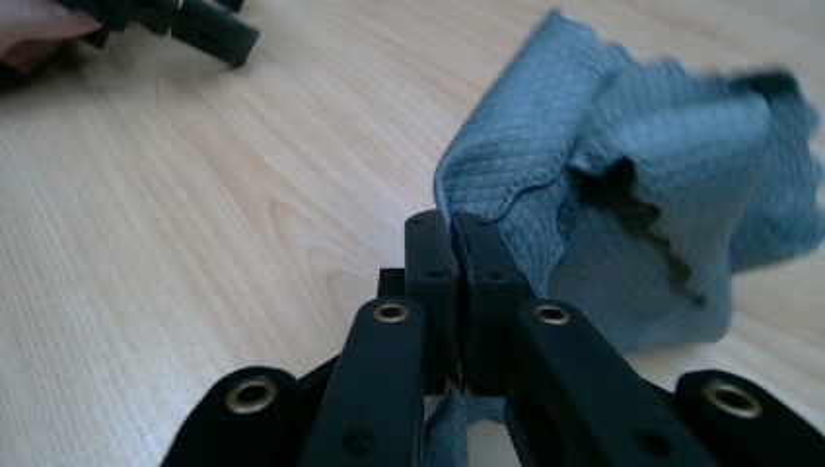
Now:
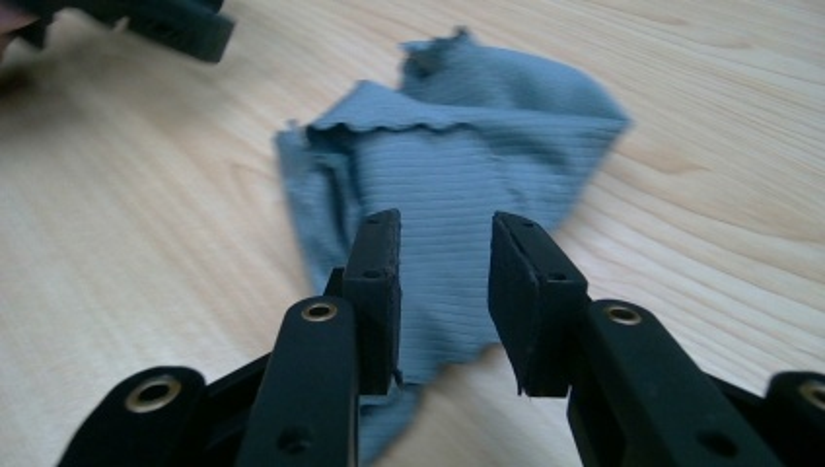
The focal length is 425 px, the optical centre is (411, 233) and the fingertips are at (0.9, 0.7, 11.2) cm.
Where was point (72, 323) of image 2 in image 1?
[89, 352]
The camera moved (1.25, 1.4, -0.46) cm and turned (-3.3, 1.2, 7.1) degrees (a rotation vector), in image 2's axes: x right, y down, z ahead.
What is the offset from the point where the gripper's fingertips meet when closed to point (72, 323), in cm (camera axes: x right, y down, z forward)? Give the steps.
Match in image 1: (89, 352)
Lens distortion: small
Without the rotation = (89, 352) rotated by (3.3, -1.2, -7.1) degrees = (96, 367)
Parallax in y = 367 - 323 = 44 px
Pixels from centre = 367 - 233 = 134 px
Depth = (focal length · move down - pixels from centre · move ahead) / parallax = (425 · 1.4 - 134 · (-0.46)) / 44 = (595 - (-61.64)) / 44 = 656.64 / 44 = 14.9 cm
Right of the camera = (x - centre x) · depth / focal length = (72 - 411) · 14.9 / 425 = -11.9 cm
Down from the camera = (y - centre y) · depth / focal length = (323 - 233) · 14.9 / 425 = 3.2 cm
Offset = (right, down, depth) - fingertips = (-11.9, 3.2, 14.9) - (0.9, 0.7, 11.2) = (-12.8, 2.5, 3.7) cm
Would closing now pinch that exact spot? no
